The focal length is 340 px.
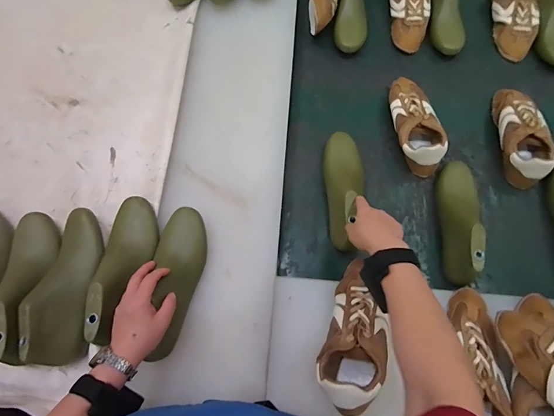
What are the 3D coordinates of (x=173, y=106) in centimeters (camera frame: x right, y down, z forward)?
(-21.5, -21.1, 70.7)

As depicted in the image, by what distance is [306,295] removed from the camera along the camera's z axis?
0.58m

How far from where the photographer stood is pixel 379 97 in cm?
78.9

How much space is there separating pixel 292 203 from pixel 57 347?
1.497ft

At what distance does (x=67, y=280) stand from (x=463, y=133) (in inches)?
32.43

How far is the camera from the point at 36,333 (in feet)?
1.62

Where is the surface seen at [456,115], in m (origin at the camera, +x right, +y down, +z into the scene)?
(0.408, -0.210, 0.774)

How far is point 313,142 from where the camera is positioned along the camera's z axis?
741 millimetres

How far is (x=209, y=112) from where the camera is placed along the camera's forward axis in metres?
0.70

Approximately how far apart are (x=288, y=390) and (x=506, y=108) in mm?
711

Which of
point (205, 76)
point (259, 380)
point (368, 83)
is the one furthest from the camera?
point (368, 83)

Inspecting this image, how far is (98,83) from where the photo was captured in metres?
0.78

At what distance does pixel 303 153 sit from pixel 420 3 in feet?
1.64

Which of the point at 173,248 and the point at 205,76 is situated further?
the point at 205,76

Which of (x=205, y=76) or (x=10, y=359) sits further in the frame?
(x=205, y=76)

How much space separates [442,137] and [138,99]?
64.3 cm

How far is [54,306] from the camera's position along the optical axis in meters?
0.50

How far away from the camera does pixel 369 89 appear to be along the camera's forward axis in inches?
31.40

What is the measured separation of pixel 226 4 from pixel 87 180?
1.724 ft

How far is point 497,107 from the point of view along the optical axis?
74.9cm

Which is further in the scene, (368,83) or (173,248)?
(368,83)

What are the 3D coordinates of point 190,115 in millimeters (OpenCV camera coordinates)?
(-177, -190, 696)

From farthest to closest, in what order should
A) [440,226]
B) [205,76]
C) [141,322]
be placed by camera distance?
1. [205,76]
2. [440,226]
3. [141,322]
